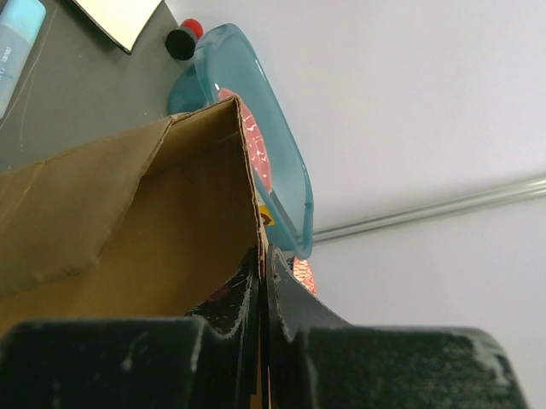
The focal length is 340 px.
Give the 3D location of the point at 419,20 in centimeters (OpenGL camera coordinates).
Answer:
(22.7, 29.0, -51.3)

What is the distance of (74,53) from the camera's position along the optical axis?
12.22 inches

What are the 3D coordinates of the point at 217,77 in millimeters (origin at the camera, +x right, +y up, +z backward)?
(-92, 215, -549)

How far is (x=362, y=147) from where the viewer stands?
0.685 m

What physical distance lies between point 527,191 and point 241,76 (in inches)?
24.91

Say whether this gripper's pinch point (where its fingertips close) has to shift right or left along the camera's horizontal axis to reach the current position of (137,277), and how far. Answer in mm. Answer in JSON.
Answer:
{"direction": "left", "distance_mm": 68}

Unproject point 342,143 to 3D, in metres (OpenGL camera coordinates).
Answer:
(0.142, 0.130, -0.683)

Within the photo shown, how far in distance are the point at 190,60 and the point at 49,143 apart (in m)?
0.301

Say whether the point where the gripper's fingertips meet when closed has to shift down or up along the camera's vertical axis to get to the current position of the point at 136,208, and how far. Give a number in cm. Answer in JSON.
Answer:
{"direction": "up", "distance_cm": 2.0}

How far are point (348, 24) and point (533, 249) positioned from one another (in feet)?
1.805

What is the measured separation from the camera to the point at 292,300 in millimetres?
88

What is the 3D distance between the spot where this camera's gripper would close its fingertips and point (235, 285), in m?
0.051

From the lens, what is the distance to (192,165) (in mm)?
174

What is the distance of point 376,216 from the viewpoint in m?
0.808

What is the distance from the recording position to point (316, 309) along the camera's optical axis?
0.268 ft

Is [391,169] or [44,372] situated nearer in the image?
[44,372]

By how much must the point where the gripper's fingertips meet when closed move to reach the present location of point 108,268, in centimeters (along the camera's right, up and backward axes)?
(-8.5, -1.3, -3.0)

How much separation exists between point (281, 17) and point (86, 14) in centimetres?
31.2

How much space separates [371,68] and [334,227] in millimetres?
398

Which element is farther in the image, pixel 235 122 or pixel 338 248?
pixel 338 248

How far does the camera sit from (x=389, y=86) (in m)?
0.591

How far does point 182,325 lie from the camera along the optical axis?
0.033 meters

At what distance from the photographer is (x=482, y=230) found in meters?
0.701

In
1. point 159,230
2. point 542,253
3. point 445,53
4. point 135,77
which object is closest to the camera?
point 159,230

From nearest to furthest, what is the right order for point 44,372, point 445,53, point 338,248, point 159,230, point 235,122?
point 44,372 → point 235,122 → point 159,230 → point 445,53 → point 338,248

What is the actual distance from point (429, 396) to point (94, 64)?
0.390 m

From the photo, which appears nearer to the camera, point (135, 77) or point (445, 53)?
point (135, 77)
